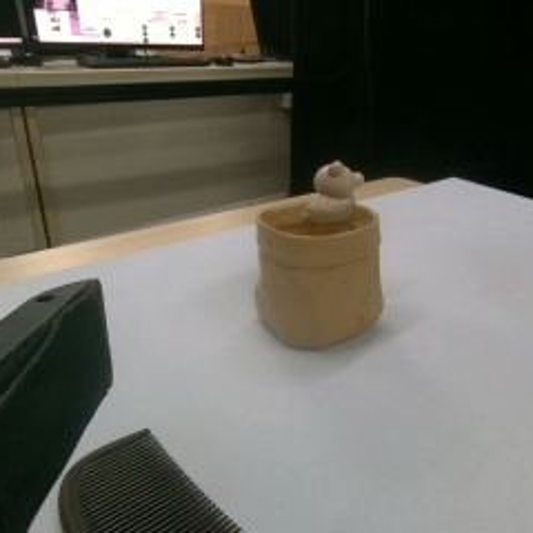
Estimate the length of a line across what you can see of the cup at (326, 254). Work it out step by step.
Physical size ≈ 7.3 cm
Opposite edges: (259, 257), (379, 253)
Size in the image = √((379 − 259)² + (257 − 253)²) = 120 px
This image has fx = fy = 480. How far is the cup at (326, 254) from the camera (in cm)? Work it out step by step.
Distance from the camera = focal length × physical size ÷ size in the image = 480 × 7.3 ÷ 120 = 29.2 cm
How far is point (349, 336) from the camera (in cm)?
30.2
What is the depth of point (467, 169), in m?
0.989
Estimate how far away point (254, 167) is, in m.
1.783
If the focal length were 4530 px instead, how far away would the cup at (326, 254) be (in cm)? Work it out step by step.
Distance from the camera = focal length × physical size ÷ size in the image = 4530 × 7.3 ÷ 120 = 275.6 cm
